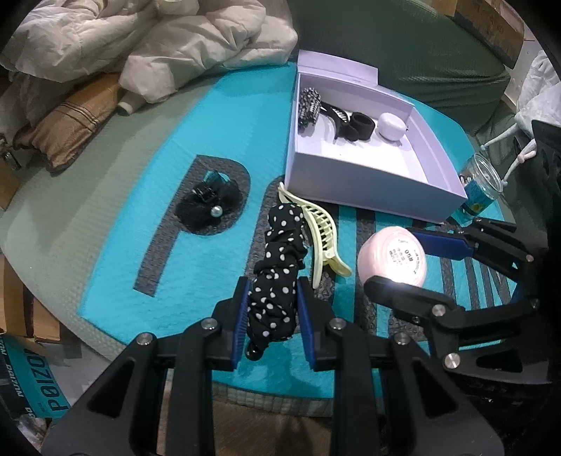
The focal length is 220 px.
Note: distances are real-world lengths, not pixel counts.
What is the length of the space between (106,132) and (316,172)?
38.7 cm

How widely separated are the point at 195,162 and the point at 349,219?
0.628 ft

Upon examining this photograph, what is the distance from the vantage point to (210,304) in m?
0.166

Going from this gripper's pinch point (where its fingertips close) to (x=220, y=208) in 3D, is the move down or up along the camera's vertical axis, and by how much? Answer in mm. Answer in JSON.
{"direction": "up", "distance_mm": 51}

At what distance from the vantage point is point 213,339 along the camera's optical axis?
0.235 ft

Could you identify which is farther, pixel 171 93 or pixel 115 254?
pixel 171 93

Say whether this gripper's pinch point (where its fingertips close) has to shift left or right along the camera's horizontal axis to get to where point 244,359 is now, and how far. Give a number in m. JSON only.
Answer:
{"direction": "left", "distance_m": 0.023}

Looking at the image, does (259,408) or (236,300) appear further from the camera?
(259,408)

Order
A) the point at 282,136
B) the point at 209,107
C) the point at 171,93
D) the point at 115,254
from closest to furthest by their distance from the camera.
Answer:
the point at 115,254
the point at 282,136
the point at 209,107
the point at 171,93

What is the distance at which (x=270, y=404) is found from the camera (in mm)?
136

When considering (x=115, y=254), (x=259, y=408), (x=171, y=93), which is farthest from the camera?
(x=171, y=93)

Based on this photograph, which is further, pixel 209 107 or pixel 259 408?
pixel 209 107

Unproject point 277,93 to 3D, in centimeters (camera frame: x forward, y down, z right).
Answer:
(34.6, -24.5, 0.8)

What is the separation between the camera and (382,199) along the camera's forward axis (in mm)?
209

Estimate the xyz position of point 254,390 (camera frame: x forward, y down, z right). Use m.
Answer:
(0.133, 0.130, -0.015)

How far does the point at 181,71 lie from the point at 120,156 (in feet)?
0.707

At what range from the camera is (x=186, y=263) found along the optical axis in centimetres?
18.2

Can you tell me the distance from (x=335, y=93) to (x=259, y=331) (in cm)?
36.9

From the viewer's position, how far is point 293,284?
0.358 feet

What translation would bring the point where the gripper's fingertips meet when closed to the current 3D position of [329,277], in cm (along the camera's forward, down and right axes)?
(5.8, 1.3, 5.2)

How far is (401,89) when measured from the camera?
45.8 centimetres

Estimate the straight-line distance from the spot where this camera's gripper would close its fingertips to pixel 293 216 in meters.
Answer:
0.042

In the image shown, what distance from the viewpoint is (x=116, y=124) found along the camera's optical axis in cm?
29.6

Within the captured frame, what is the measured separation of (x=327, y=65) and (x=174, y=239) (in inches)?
21.68

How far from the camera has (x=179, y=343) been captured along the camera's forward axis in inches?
2.53

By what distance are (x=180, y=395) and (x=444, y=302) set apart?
0.377 ft

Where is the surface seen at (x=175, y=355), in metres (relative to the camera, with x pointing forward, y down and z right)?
(0.063, 0.048, -0.036)
